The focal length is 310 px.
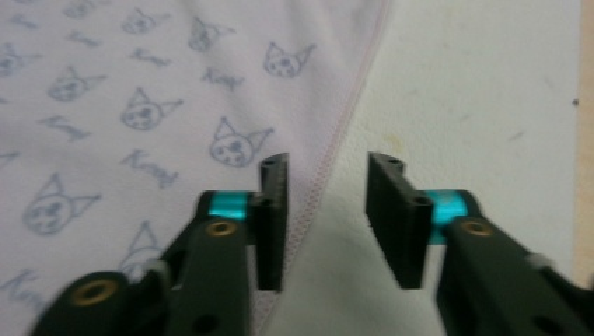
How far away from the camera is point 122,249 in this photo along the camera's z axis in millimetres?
118

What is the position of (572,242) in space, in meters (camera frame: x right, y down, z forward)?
(0.100, 0.027, 0.109)

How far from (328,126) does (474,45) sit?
0.10m

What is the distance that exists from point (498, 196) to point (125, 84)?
0.624 ft

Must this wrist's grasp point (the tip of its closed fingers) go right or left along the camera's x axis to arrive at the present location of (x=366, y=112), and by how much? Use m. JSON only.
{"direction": "right", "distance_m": 0.025}

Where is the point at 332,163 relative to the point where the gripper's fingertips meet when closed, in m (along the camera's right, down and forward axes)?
(0.007, -0.009, 0.020)

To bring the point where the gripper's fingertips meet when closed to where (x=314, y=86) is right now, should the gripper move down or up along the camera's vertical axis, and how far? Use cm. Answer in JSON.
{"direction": "up", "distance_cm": 4.9}

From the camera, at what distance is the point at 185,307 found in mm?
49

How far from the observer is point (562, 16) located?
0.17m

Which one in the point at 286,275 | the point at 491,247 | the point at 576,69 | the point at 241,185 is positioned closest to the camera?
the point at 491,247

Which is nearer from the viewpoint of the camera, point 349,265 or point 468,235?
point 468,235

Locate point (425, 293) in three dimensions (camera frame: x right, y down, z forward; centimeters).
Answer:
(4.2, 4.1, 9.9)

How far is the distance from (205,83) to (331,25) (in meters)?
0.08

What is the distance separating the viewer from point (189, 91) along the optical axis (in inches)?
6.36

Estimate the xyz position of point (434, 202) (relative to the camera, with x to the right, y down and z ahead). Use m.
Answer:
(0.034, 0.008, 0.074)

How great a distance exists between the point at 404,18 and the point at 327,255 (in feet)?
0.49

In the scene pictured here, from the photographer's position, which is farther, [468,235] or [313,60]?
[313,60]

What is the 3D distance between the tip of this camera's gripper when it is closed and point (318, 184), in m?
0.01

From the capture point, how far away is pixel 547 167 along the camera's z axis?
0.413 feet

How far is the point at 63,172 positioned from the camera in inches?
5.49

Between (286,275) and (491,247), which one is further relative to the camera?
(286,275)

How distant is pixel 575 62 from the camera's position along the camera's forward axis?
0.16 metres

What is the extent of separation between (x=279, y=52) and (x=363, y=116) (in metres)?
0.07

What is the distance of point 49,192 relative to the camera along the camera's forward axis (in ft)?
0.44

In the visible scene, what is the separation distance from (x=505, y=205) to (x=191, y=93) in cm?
15.4

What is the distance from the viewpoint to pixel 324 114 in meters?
0.15

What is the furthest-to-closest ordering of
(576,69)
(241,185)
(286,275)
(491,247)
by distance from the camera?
(576,69), (241,185), (286,275), (491,247)
